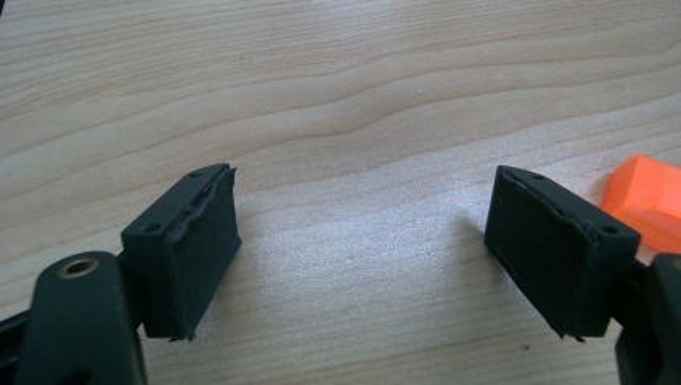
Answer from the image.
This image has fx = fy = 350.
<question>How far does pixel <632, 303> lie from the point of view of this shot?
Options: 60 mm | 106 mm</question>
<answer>60 mm</answer>
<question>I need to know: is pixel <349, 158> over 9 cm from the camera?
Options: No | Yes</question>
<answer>Yes</answer>
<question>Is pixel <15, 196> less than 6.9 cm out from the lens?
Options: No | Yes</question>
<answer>No</answer>
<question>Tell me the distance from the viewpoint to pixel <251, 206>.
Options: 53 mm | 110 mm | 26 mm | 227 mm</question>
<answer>110 mm</answer>
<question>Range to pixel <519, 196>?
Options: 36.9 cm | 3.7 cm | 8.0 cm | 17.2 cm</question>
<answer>8.0 cm</answer>
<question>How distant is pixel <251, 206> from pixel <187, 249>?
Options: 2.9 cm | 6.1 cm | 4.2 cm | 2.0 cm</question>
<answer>4.2 cm</answer>
